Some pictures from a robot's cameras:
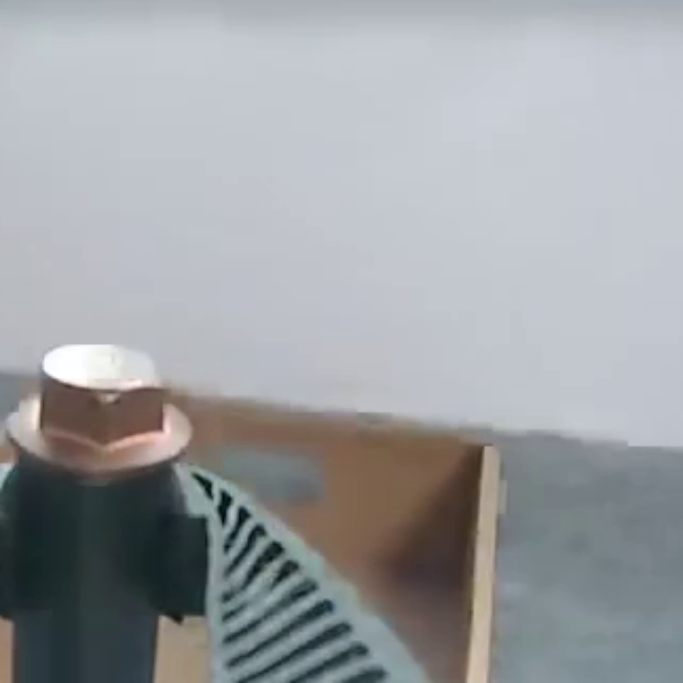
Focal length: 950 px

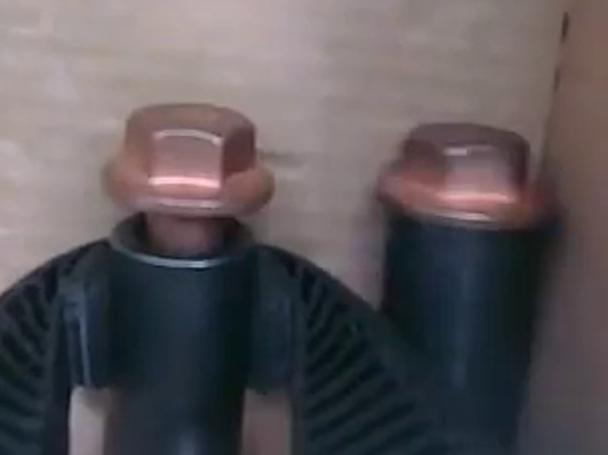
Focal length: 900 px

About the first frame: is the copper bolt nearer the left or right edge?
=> left
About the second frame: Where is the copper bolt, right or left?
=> right
